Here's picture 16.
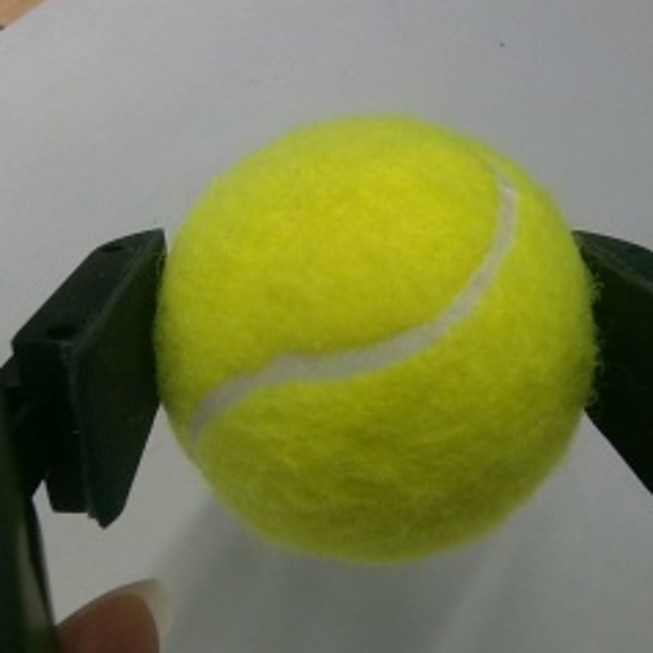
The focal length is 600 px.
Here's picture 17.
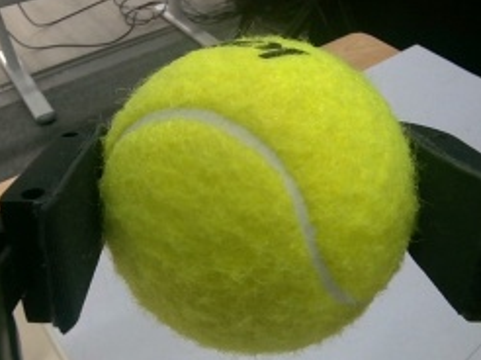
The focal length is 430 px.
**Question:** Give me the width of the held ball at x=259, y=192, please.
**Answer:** 6.8 cm

